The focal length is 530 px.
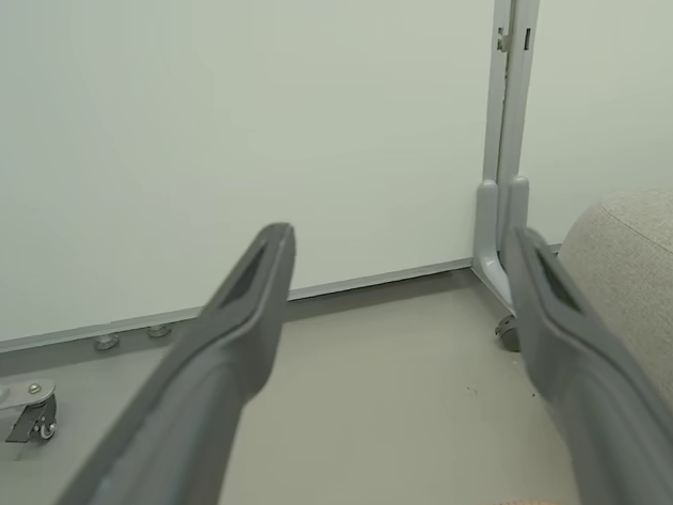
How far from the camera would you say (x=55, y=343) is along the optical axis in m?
0.869

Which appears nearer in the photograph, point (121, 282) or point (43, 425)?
point (43, 425)

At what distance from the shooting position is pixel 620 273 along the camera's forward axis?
0.548 meters

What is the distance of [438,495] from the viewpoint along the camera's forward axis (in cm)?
65.8

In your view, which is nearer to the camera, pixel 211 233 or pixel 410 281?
pixel 211 233

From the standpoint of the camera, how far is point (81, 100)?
2.329ft

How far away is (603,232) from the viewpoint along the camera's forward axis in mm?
587

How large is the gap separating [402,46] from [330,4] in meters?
0.127

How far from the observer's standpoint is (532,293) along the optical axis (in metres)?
0.088

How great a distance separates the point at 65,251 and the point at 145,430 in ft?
2.710

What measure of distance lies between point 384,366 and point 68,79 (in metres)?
0.615

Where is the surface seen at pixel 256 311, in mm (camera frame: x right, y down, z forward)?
(-12, 9, 83)

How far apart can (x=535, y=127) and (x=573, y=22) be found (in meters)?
0.182

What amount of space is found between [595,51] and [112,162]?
800 millimetres

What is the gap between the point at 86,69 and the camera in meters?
0.694

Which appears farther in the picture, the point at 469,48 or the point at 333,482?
the point at 469,48

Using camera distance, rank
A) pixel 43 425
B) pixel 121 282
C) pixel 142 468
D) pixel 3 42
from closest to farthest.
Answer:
pixel 142 468
pixel 3 42
pixel 43 425
pixel 121 282

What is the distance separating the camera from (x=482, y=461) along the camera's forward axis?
69.5cm

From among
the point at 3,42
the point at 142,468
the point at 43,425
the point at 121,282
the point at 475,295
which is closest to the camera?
the point at 142,468

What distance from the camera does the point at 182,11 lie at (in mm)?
687

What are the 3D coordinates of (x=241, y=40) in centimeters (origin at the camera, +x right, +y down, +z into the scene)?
(-13.0, -29.5, 72.0)

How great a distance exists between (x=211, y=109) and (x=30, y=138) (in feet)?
0.779

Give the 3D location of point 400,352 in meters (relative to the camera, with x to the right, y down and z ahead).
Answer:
(0.110, 0.167, 0.886)
